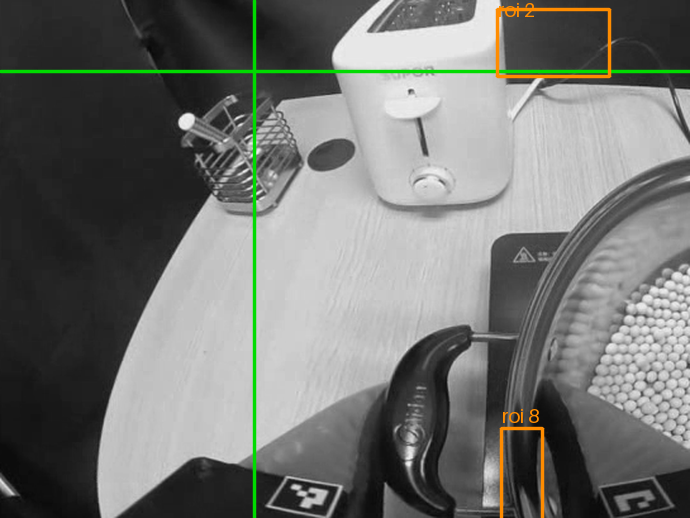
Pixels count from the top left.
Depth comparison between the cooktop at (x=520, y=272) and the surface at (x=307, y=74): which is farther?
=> surface at (x=307, y=74)
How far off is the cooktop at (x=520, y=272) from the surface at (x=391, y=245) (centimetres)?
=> 12.5
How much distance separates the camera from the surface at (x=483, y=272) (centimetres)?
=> 27.9
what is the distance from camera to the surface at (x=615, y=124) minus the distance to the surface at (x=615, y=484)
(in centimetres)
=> 26.7
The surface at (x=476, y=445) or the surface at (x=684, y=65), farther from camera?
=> surface at (x=684, y=65)
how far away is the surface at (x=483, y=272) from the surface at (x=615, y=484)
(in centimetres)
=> 22.8
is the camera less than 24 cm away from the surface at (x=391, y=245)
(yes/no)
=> No.
